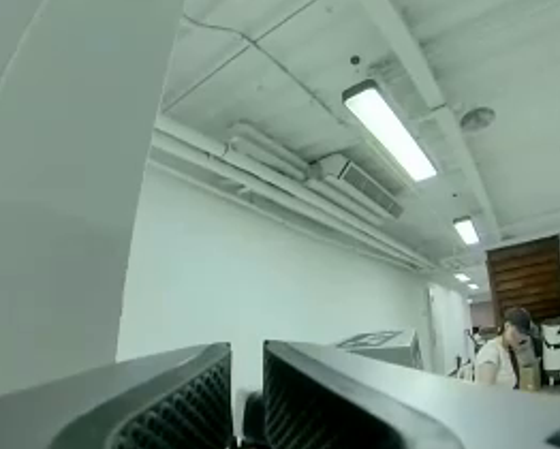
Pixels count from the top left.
From the look of it, the point at (330,246) is 3.21 m from the camera.
From the look of it, the point at (554,137) is 2.24 m from the camera.
From the look of it, the point at (210,112) is 2.01 m from the camera.
From the look of it, the point at (129,330) is 1.60 m from the camera.
